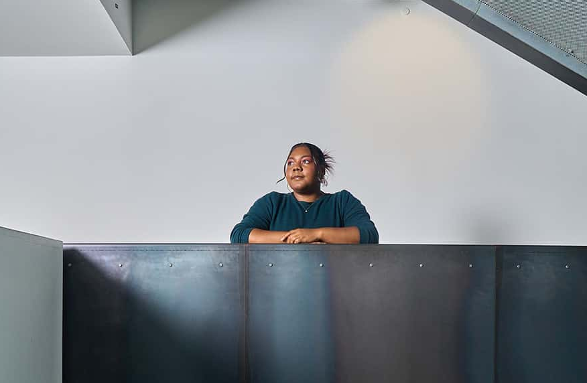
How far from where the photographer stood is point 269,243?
2.42 metres

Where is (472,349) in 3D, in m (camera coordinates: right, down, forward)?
(0.52, 0.46, 2.25)

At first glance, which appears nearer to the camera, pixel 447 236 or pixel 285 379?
pixel 285 379

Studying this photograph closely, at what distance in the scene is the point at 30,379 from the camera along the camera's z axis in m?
1.94

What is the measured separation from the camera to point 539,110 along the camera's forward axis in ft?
15.1

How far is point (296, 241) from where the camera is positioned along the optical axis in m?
2.48

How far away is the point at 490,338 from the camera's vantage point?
2.26 metres

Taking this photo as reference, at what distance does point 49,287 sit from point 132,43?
8.88 ft

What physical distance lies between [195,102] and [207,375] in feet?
8.30

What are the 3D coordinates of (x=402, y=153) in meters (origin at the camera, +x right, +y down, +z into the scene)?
(0.63, -0.22, 4.52)

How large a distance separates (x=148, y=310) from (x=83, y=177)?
2.38 metres

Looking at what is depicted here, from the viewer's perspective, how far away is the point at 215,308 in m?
2.28

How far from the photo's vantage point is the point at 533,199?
4518 millimetres

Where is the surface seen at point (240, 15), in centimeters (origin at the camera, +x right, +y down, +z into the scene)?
(-31, -104, 460)

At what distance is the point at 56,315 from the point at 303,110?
8.49ft

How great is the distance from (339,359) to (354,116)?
2.46 metres

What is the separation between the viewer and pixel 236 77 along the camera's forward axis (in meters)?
4.56

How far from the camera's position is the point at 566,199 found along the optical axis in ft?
14.9

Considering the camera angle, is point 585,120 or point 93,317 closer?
point 93,317

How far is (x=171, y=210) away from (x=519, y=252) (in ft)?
8.43

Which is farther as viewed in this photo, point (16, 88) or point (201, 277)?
point (16, 88)
